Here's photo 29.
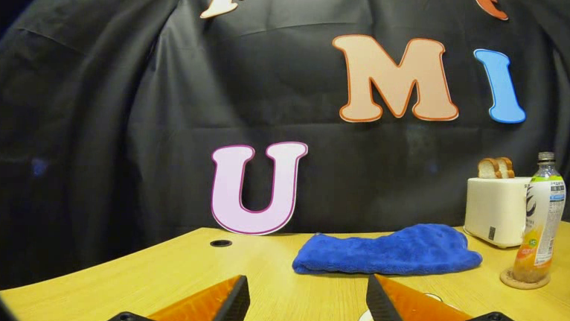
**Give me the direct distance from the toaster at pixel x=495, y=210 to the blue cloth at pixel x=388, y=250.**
~31.1 cm

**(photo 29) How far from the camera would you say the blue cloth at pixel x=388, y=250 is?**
Around 36.5 cm.

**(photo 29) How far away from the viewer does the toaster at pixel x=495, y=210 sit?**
The depth is 38.3 cm.

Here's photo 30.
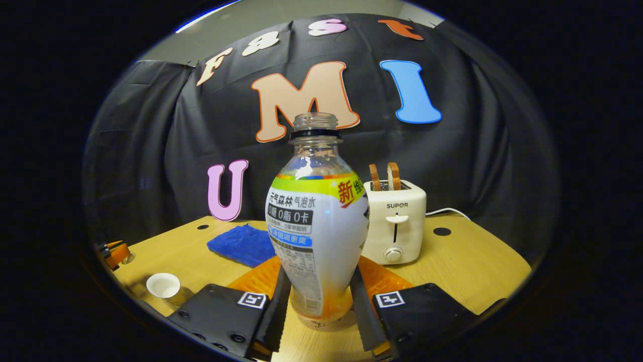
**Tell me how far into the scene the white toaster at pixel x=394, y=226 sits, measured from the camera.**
The depth is 27.5 cm.

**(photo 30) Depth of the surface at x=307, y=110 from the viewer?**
Maybe 51.6 cm.

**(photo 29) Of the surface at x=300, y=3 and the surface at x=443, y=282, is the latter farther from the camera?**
no

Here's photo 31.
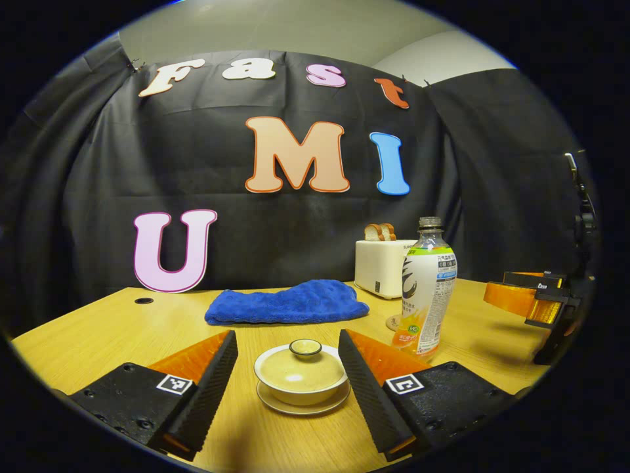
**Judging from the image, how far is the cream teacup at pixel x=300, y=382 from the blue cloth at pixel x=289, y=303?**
Around 29.9 cm.

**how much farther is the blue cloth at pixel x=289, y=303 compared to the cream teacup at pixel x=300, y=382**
It's 29.4 cm deeper.

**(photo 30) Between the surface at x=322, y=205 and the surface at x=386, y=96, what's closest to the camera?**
The surface at x=322, y=205 is closer.

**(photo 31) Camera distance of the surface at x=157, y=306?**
Estimated at 40.5 cm.

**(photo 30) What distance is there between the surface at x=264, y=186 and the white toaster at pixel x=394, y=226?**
Estimated: 53.0 cm.

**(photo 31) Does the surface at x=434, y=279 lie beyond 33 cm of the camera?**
no

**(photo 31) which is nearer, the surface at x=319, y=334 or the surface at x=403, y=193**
The surface at x=319, y=334 is the nearer one.

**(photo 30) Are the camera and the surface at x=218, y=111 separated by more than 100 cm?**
no

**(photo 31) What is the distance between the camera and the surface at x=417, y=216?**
Depth: 86.4 cm.

